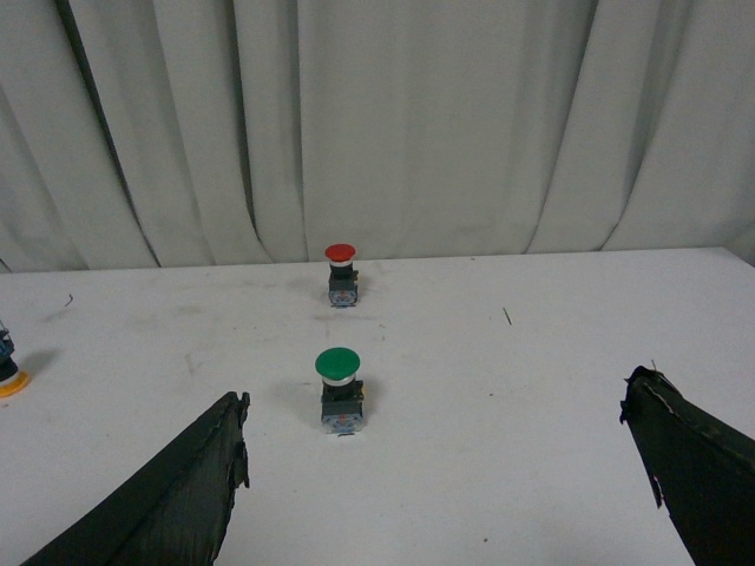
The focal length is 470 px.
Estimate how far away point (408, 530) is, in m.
0.349
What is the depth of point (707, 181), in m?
0.645
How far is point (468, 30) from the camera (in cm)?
52.6
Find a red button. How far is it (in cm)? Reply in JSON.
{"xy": [339, 252], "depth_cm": 58.5}
